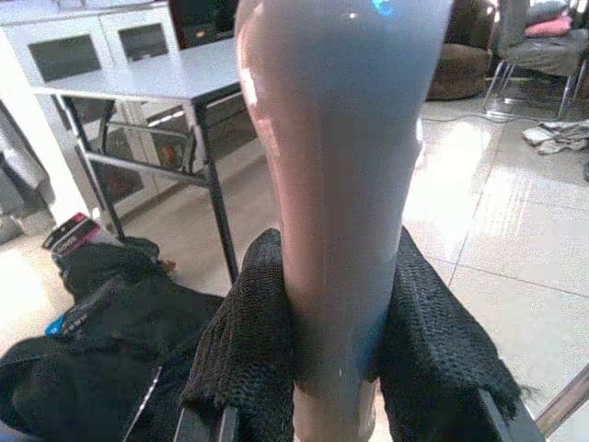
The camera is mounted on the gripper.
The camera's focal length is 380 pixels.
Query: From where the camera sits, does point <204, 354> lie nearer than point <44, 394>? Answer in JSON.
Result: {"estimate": true}
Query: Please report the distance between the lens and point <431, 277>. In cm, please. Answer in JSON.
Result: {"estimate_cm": 7.4}
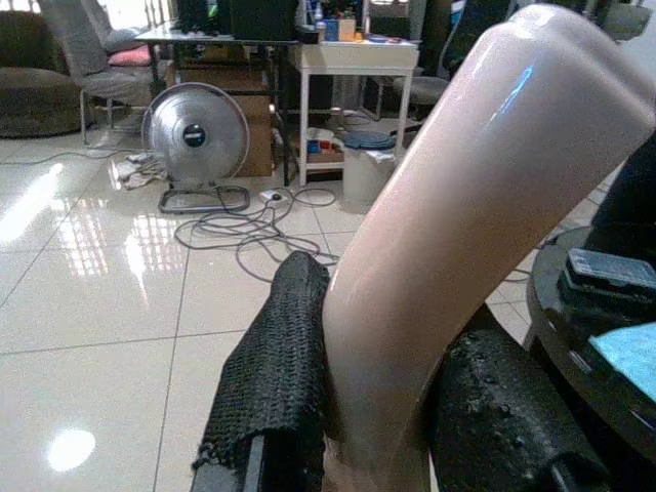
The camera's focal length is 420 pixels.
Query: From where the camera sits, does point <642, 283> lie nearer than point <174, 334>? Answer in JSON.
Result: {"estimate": true}
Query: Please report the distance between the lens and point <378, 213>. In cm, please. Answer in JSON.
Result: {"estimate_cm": 6.9}
